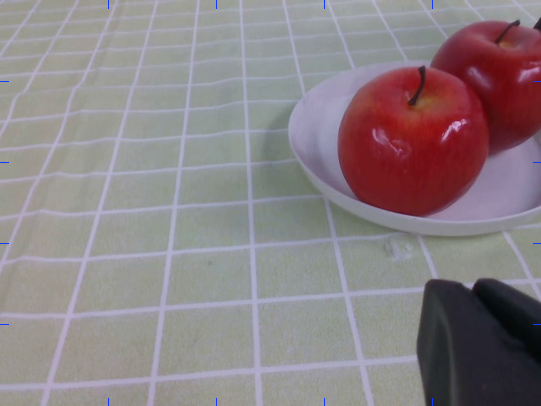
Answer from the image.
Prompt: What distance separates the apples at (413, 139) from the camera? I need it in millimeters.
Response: Approximately 259 millimetres.

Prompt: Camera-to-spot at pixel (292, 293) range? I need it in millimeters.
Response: Approximately 273 millimetres.

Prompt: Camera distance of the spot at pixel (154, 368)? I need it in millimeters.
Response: Approximately 245 millimetres.

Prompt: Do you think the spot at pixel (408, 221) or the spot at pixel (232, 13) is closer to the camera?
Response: The spot at pixel (408, 221).

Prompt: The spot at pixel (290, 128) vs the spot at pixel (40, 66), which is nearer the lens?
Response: The spot at pixel (290, 128).

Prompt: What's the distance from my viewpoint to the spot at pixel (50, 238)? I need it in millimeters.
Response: Approximately 316 millimetres.

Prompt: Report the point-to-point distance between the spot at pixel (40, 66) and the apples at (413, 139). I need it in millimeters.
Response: Approximately 393 millimetres.

